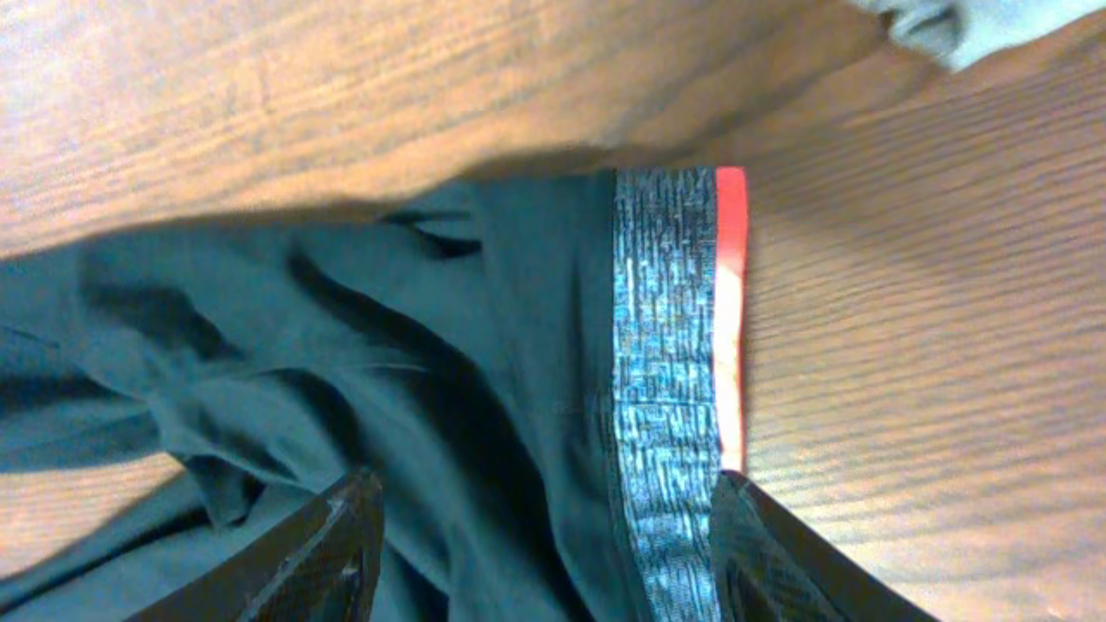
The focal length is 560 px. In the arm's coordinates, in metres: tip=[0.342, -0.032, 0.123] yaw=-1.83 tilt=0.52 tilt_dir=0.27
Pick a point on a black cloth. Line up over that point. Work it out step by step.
Black cloth: pixel (282, 353)
Going straight down, the gripper lands at: (635, 408)
Gap right in the picture ≈ -0.164 m
Gap up in the picture ≈ 0.015 m
Picture right, in the arm's axes = (cos(yaw), sin(yaw)) = (cos(-1.83), sin(-1.83)) = (-0.256, -0.967)
Picture up, in the arm's axes = (-sin(yaw), cos(yaw)) = (0.967, -0.256)
Move = gap right × picture right + gap up × picture up = -0.164 × (-0.256, -0.967) + 0.015 × (0.967, -0.256) = (0.056, 0.155) m
New position = tip + move = (0.342, -0.032) + (0.056, 0.155) = (0.398, 0.123) m
Distance to move = √(0.056² + 0.155²) = 0.165 m
Lined up already (within 0.02 m)? 0.165 ≥ 0.02, so no
